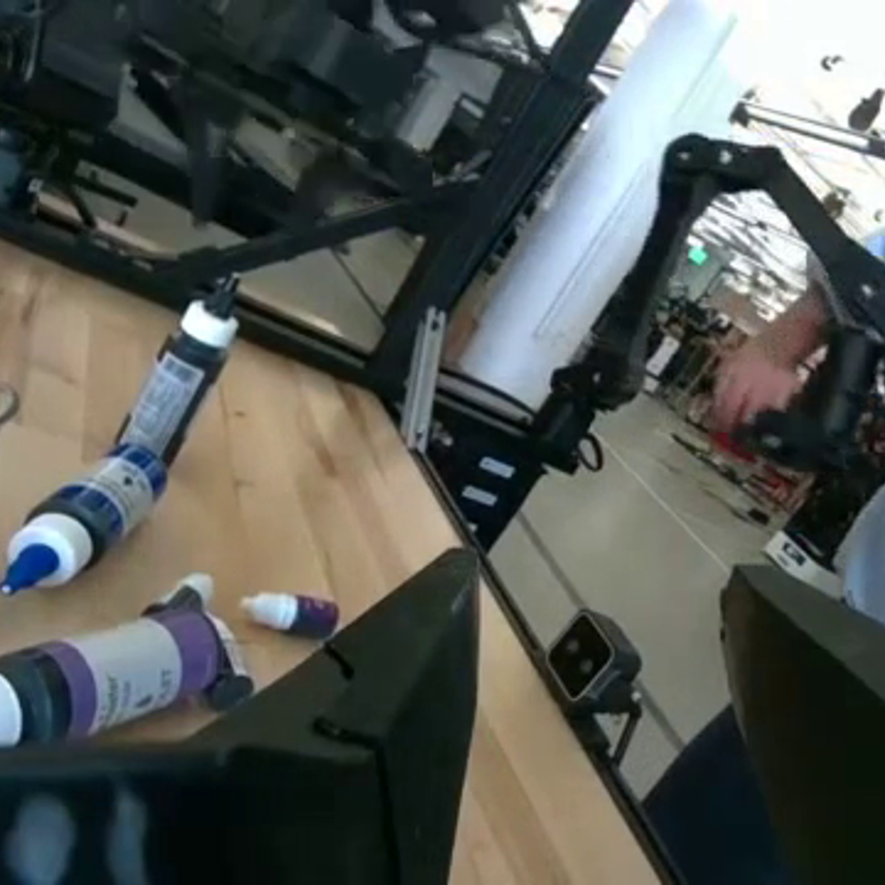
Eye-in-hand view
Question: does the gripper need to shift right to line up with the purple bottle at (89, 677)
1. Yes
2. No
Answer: 2

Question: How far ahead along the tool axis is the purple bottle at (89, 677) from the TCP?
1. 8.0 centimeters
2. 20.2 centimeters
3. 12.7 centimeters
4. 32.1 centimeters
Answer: 3

